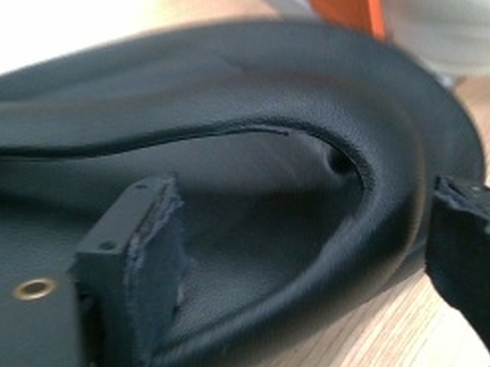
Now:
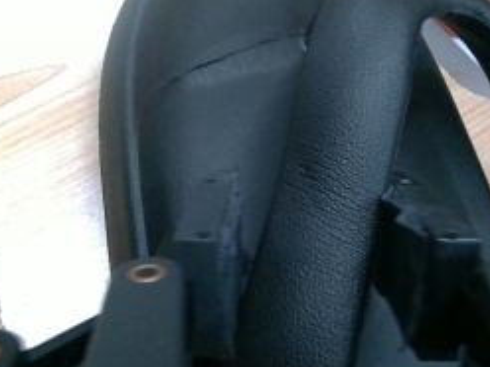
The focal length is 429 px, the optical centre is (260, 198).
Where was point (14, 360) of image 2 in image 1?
on the gripper
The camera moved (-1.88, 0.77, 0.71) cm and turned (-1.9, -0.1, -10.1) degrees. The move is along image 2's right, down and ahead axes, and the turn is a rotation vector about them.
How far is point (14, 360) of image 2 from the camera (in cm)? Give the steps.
In image 1: it moves with the camera, so can't triangulate
Depth ≈ 5.7 cm
